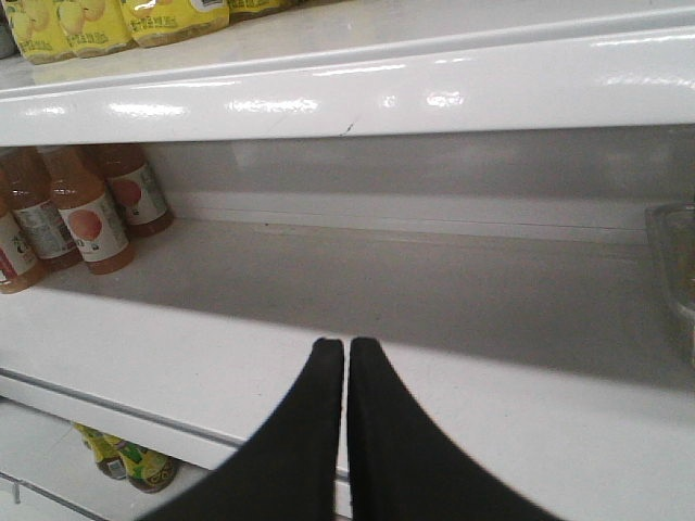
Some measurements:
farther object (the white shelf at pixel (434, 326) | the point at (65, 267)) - the point at (65, 267)
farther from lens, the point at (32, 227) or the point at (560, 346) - the point at (32, 227)
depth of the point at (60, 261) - 78.0 centimetres
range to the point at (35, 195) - 72.8 centimetres
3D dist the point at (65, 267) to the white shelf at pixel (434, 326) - 56.2 centimetres
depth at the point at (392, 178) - 64.5 centimetres
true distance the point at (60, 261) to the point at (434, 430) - 81.6 centimetres
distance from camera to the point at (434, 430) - 8.2 centimetres
